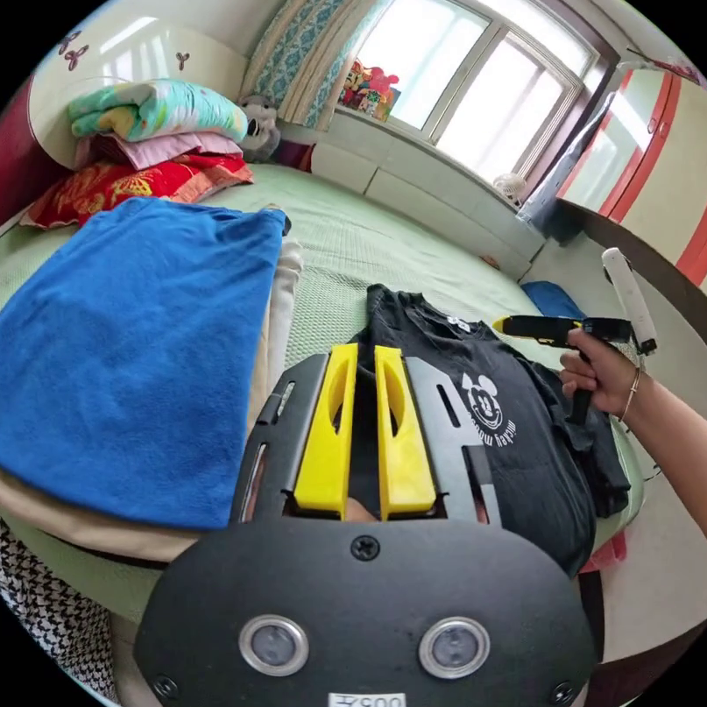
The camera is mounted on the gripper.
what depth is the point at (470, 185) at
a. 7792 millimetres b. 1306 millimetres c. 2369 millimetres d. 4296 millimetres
b
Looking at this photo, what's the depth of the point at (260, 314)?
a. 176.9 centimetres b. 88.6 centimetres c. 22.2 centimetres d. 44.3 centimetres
c
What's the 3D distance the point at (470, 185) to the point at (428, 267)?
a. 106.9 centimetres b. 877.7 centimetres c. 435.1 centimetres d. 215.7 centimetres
a
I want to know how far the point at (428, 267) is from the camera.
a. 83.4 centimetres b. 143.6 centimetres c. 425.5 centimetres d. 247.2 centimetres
a
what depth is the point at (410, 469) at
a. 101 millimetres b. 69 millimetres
b
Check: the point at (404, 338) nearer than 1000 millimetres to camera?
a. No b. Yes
b
